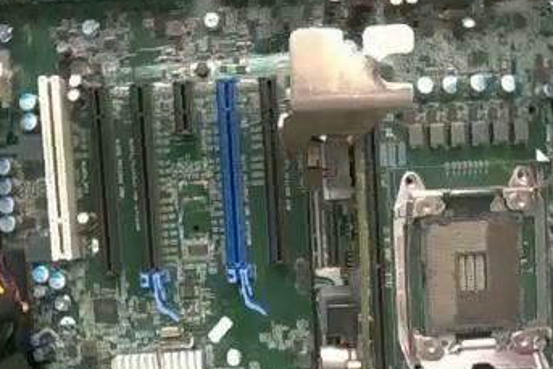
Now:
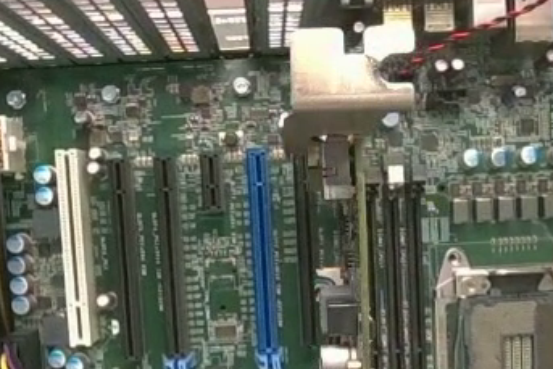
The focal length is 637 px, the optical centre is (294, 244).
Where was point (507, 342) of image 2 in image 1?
[461, 260]
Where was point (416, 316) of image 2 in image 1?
[376, 235]
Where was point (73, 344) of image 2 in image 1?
[55, 258]
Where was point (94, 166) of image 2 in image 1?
[74, 93]
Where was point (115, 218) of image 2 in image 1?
[94, 142]
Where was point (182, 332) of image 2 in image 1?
[157, 250]
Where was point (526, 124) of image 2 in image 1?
[477, 56]
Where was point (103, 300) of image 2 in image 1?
[84, 218]
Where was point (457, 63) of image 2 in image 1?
out of view
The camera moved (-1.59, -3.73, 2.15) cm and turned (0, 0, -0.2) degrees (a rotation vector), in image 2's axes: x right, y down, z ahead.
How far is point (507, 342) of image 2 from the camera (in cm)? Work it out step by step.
Match in image 1: (461, 260)
Lens distortion: small
With the camera's turn undone = (461, 260) rotated by (0, 0, 0.2) degrees = (461, 261)
Parallax in y = 261 - 342 = -81 px
Pixels from centre = 261 - 244 = 17 px
Depth = (focal length * move down - pixels from centre * move ahead) / parallax = (637 * (-3.73) - 17 * 2.15) / (-81) = (-2376.01 - 36.55) / (-81) = -2412.56 / (-81) = 29.8 cm
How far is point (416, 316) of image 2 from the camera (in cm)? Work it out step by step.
Match in image 1: (376, 235)
Lens distortion: small
With the camera's turn undone = (376, 235) rotated by (0, 0, 0.2) degrees = (376, 235)
Parallax in y = 235 - 316 = -81 px
Pixels from centre = 235 - 244 = -9 px
Depth = (focal length * move down - pixels from centre * move ahead) / parallax = (637 * (-3.73) - (-9) * 2.15) / (-81) = (-2376.01 - (-19.35)) / (-81) = -2356.66 / (-81) = 29.1 cm
